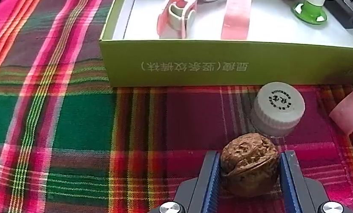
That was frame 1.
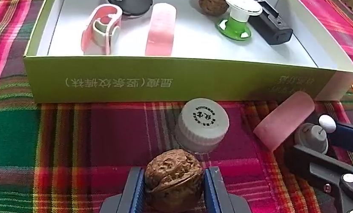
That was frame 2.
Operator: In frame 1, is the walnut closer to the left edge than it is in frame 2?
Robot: No
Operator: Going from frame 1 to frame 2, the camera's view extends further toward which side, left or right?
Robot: Right
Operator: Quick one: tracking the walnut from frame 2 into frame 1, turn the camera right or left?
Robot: Right
